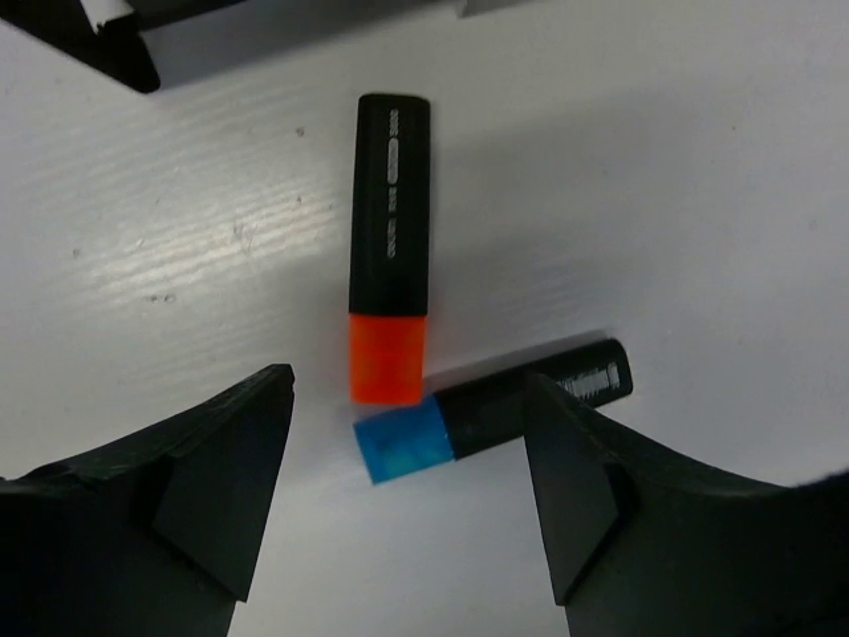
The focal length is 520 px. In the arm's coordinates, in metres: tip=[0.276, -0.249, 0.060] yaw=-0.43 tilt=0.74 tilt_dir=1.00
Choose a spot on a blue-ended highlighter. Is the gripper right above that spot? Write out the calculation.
Blue-ended highlighter: at (491, 409)
Going straight down, the gripper lands at: (396, 358)
Gap right in the image: about 0.034 m
Gap up in the image: about -0.019 m
Image right, in the arm's axes = (cos(yaw), sin(yaw)) = (cos(-0.43), sin(-0.43)) = (0.909, -0.417)
Image up, in the arm's axes = (-sin(yaw), cos(yaw)) = (0.417, 0.909)
Move = gap right * image right + gap up * image up = 0.034 * (0.909, -0.417) + (-0.019) * (0.417, 0.909) = (0.023, -0.031) m
Target = tip + move = (0.276, -0.249) + (0.023, -0.031) = (0.299, -0.280) m
Length of the move = sqrt(0.023^2 + (-0.031)^2) = 0.039 m
Lined up (within 0.02 m)? 0.039 >= 0.02, so no
